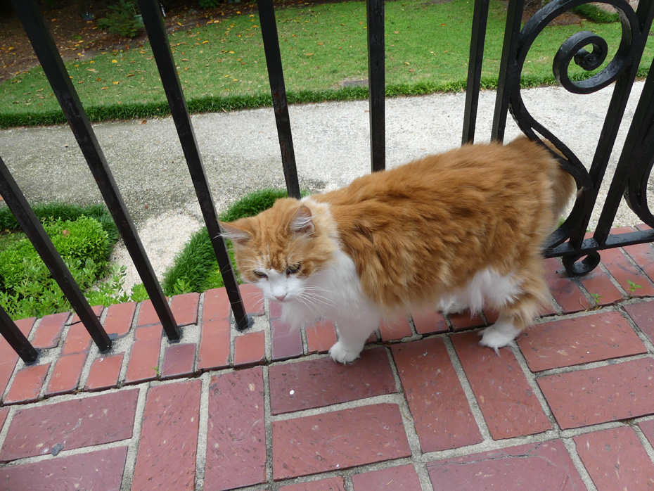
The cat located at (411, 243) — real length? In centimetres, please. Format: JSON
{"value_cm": 44.7}
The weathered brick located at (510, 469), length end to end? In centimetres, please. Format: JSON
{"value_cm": 19.3}
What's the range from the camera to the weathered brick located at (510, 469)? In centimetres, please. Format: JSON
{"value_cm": 69.3}
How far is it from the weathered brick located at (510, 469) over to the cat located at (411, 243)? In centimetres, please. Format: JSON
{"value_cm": 32.7}
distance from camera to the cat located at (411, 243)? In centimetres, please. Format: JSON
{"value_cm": 69.2}
